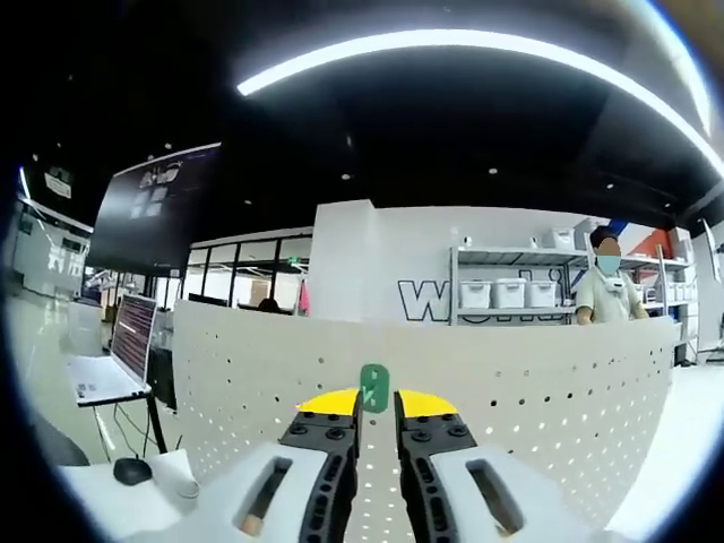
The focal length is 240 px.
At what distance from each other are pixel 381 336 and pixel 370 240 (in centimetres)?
272.0

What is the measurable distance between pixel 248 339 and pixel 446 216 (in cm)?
288.4

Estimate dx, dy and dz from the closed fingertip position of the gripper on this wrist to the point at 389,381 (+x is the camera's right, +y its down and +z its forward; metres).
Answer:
(0.000, 0.031, 0.058)

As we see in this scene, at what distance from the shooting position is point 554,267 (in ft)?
7.723

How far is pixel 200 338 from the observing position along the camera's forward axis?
0.834ft

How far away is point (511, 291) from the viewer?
187.5cm

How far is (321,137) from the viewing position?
82.07 inches

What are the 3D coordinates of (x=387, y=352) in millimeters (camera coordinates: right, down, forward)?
(10, 61, 191)

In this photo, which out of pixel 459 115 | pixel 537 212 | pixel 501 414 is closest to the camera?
pixel 501 414

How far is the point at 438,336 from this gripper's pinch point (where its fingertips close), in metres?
0.068

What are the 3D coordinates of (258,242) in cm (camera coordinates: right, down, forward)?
(-221.7, -67.5, 411.1)

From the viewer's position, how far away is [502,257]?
2228 millimetres

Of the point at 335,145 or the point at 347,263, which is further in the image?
the point at 347,263

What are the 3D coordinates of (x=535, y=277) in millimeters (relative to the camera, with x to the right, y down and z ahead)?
(1917, -7, 2419)

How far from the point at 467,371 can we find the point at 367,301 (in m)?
2.581

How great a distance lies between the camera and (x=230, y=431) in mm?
218

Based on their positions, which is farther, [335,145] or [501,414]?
[335,145]

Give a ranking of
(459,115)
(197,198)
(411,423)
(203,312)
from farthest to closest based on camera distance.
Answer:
(459,115) → (197,198) → (203,312) → (411,423)

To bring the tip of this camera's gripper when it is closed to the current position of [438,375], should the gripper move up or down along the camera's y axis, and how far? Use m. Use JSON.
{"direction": "down", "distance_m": 0.022}

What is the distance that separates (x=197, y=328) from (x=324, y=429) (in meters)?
0.304

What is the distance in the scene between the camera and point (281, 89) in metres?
1.486

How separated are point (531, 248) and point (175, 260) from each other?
98.81 inches

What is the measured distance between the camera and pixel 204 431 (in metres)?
0.231

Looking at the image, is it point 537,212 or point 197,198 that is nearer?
point 197,198

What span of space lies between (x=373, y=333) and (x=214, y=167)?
561mm

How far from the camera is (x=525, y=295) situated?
190.0cm

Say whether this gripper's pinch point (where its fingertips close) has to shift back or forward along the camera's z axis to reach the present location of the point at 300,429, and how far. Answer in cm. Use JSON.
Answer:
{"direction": "back", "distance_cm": 6.5}
